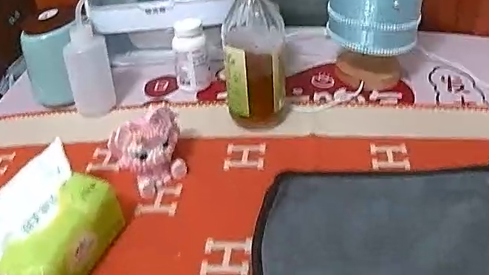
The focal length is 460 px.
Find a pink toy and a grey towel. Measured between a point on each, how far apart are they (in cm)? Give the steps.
Pink toy: at (151, 147), depth ≈ 46.2 cm
Grey towel: at (402, 247), depth ≈ 43.0 cm
Difference in the image plane ≈ 27.5 cm
Depth difference = 46.2 − 43.0 = 3.2 cm
Distance = √(difference in the image plane² + depth difference²) = √(27.5² + 3.2²) = 27.7 cm
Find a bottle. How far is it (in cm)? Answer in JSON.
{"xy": [254, 62], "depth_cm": 49.9}
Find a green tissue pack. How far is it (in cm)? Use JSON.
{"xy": [51, 239], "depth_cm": 36.1}
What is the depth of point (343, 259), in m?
0.416
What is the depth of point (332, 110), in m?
0.605
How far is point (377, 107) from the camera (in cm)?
61.3
